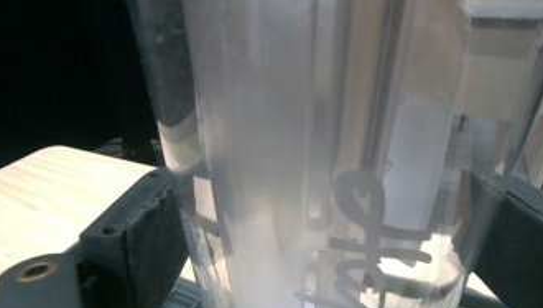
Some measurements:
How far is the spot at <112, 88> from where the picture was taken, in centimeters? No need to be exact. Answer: 143 cm.
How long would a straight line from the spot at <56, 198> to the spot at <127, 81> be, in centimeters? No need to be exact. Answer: 112 cm.
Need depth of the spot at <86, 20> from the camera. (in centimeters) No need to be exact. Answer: 131 cm.
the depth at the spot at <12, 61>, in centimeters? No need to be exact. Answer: 111 cm.
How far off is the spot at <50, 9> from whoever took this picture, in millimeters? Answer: 1191 mm.
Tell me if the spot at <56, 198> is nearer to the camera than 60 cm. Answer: Yes.
